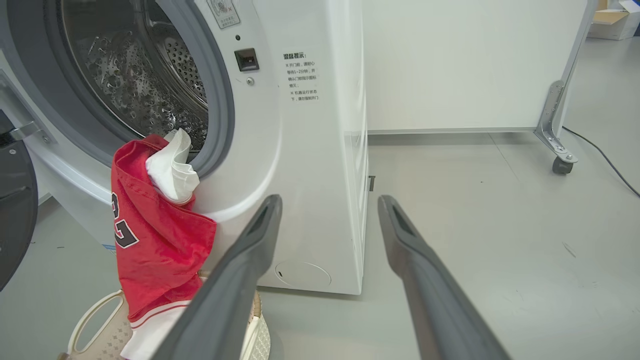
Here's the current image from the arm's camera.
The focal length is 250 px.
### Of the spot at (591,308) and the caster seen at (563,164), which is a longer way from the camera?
The caster seen at (563,164).

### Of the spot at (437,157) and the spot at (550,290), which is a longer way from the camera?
The spot at (437,157).

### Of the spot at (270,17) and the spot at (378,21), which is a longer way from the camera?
The spot at (378,21).

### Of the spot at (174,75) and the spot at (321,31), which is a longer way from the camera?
The spot at (174,75).

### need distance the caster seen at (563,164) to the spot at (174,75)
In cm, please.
94.5 cm.

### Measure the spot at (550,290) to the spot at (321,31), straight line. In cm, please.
52.7 cm.

